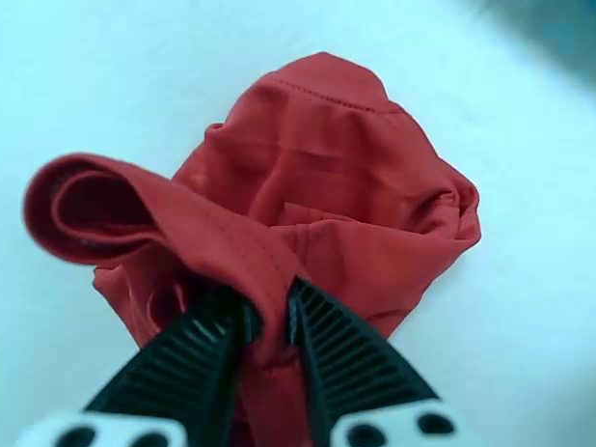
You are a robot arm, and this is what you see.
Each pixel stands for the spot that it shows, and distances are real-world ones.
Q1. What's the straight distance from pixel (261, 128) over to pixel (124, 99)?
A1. Roughly 9.4 cm.

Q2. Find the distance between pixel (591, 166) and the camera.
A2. Roughly 20.4 cm.

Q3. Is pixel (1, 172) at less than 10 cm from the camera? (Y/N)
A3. N

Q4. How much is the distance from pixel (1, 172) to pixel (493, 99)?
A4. That's roughly 26.1 cm.

